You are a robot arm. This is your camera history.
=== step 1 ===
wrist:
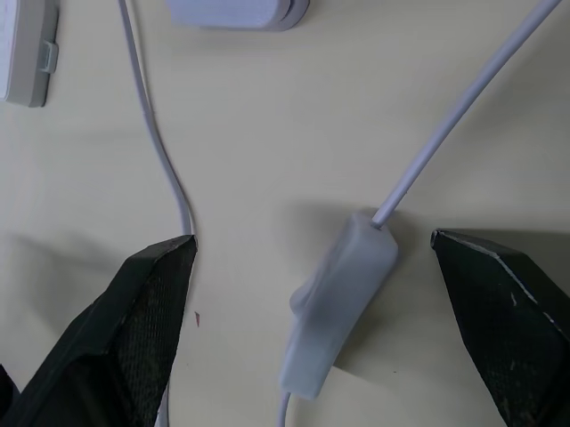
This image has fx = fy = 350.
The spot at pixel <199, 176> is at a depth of 17.1 cm.
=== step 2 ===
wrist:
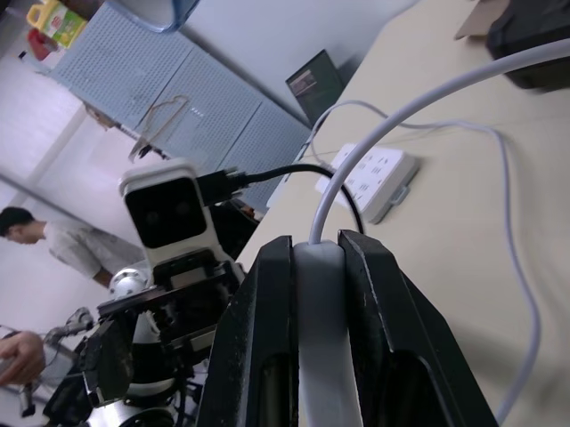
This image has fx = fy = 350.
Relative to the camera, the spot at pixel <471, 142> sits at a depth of 33.4 cm.
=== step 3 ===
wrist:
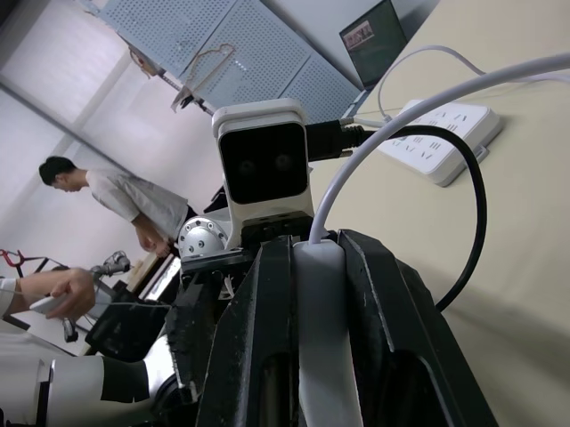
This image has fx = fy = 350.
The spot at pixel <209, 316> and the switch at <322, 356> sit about 9.1 cm from each other.
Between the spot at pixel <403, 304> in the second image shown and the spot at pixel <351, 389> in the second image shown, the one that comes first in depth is the spot at pixel <403, 304> in the second image shown.
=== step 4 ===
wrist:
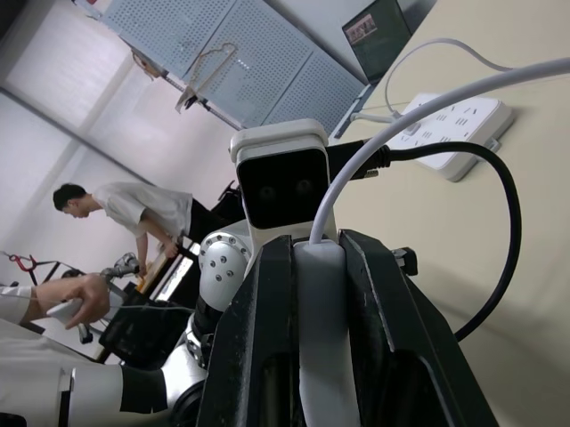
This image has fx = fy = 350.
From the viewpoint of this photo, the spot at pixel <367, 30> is 118.2 cm away.
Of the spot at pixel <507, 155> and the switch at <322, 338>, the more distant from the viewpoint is the spot at pixel <507, 155>.
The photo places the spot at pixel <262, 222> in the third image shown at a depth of 18.8 cm.
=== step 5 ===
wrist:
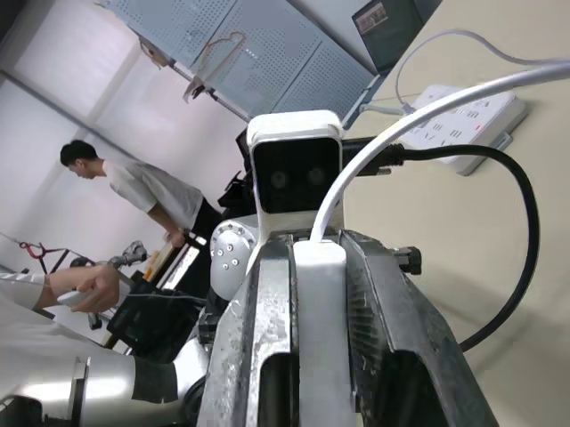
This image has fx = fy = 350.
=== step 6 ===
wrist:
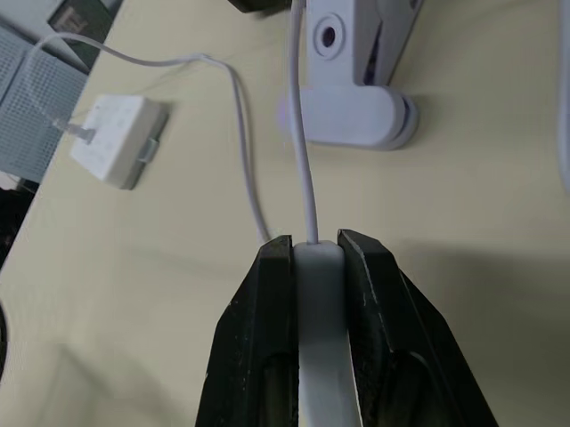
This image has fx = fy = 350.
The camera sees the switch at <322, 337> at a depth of 8.2 cm.
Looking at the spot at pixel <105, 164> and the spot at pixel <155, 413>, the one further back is the spot at pixel <105, 164>.
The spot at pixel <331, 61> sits 15.8 cm from the camera.
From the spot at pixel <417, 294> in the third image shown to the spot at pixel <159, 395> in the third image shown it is 28.2 cm.
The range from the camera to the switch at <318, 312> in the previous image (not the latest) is 8.0 cm.
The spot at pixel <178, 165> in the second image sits 20.0 cm from the camera.
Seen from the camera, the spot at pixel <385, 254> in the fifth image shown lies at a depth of 7.5 cm.
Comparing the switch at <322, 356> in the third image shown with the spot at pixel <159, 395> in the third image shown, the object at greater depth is the spot at pixel <159, 395> in the third image shown.
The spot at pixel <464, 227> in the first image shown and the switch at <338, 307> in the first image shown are 4.2 cm apart.
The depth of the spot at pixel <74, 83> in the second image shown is 151.6 cm.
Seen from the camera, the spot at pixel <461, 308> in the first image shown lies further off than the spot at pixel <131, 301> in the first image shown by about 2.0 cm.
